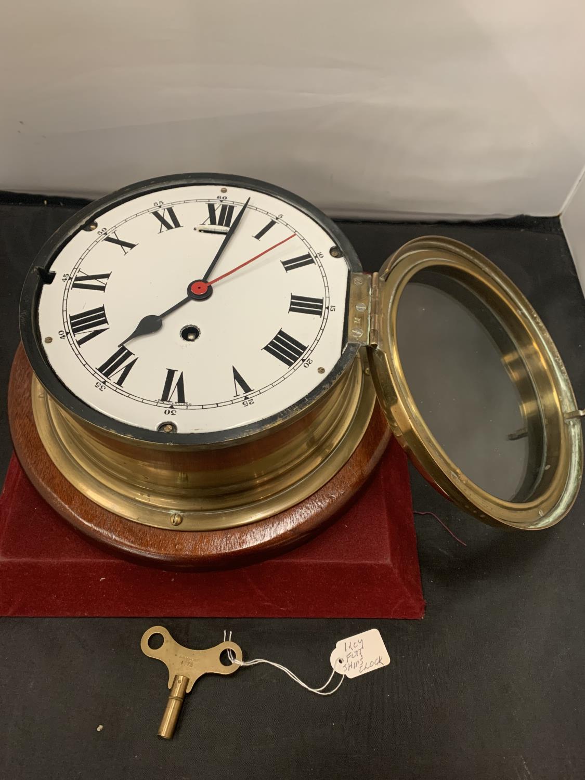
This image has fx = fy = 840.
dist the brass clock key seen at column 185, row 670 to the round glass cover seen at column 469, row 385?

27.6 centimetres

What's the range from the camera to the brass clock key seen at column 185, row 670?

55.6 centimetres

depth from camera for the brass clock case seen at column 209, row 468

51.9 centimetres

